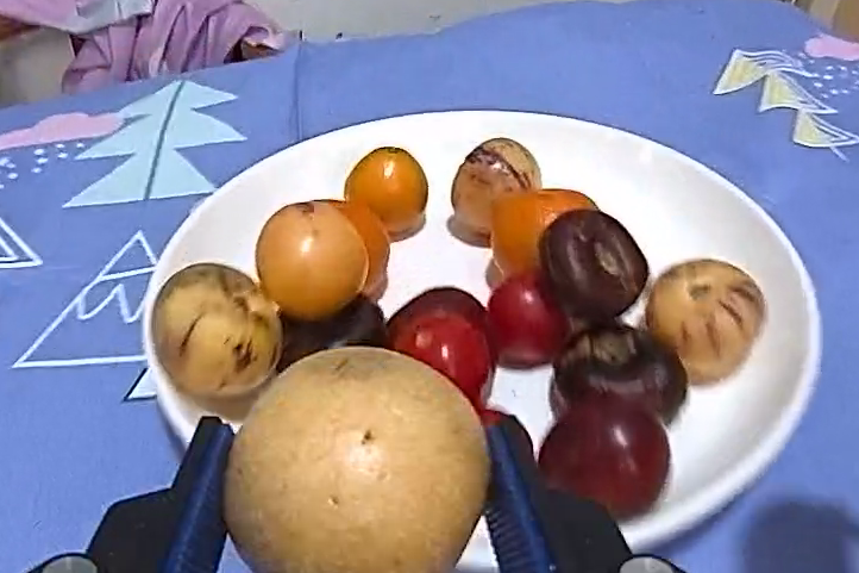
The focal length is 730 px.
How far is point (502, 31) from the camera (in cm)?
52.7
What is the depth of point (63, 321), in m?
0.317
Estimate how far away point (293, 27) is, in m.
1.312
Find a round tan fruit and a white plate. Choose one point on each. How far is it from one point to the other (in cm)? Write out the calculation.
Round tan fruit: at (356, 480), depth ≈ 9.8 cm
White plate: at (737, 200), depth ≈ 29.3 cm
Offset in the image plane ≈ 17.8 cm
Depth offset = 29.3 − 9.8 = 19.5 cm
Total distance = √(offset in the image plane² + depth offset²) = √(17.8² + 19.5²) = 26.4 cm
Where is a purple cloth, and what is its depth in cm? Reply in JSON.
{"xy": [118, 10], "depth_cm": 93.5}
